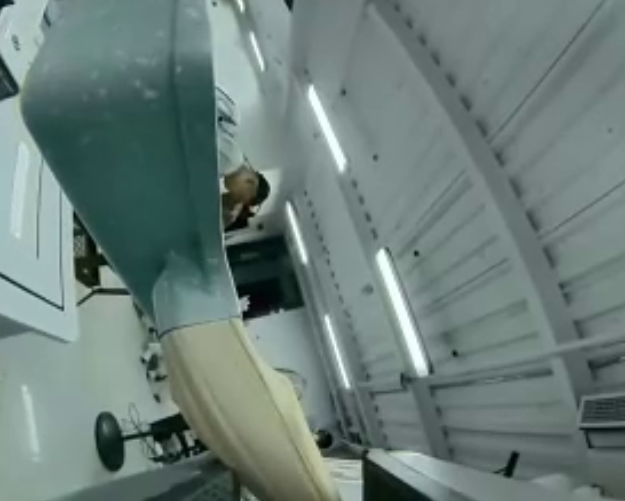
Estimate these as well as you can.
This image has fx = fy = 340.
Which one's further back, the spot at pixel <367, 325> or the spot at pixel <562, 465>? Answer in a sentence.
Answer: That's the spot at pixel <367, 325>.
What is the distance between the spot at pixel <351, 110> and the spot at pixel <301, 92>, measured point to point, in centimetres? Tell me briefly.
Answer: 102 cm or so.
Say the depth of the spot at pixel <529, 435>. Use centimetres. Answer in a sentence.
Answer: The camera is 217 cm from the spot at pixel <529, 435>.
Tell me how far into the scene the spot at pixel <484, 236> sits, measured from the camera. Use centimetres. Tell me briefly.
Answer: 245 cm.
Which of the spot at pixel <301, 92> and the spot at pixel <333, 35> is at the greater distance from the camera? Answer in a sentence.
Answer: The spot at pixel <301, 92> lies farther out.
